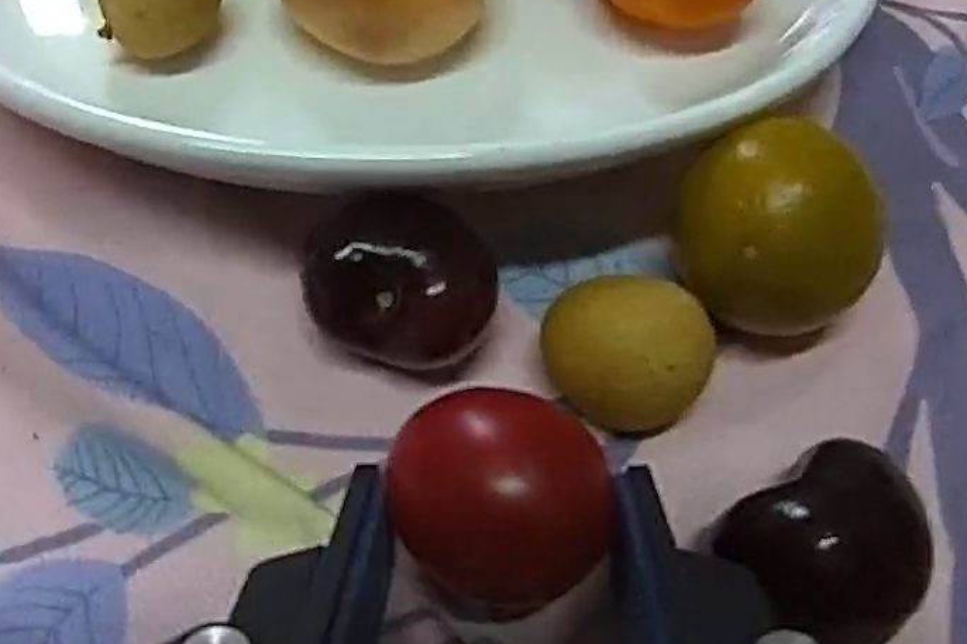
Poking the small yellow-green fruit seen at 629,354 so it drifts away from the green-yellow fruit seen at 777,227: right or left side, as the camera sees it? right
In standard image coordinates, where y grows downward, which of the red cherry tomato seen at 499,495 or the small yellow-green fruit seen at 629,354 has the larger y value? the red cherry tomato
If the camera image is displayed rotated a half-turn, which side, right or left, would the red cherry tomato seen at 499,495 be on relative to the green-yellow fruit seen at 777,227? right
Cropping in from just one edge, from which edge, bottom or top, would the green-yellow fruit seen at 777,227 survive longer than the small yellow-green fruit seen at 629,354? bottom
